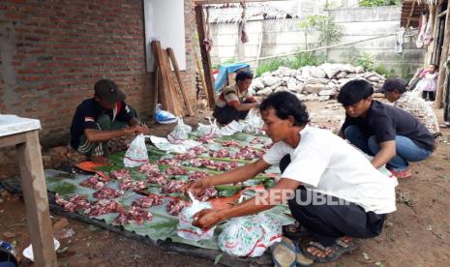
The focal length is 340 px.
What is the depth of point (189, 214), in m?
2.55
